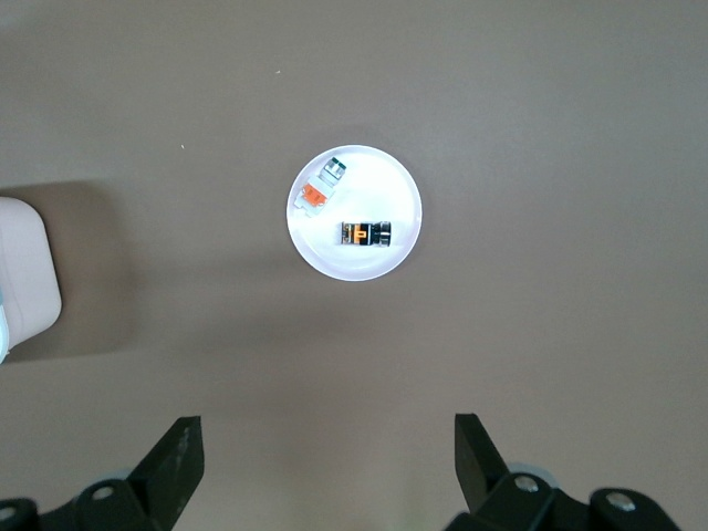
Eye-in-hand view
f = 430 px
the small white plate near column 377, row 190 span across (millimeters): 184
the small white plate near column 377, row 190 distance to camera (millimeters): 592
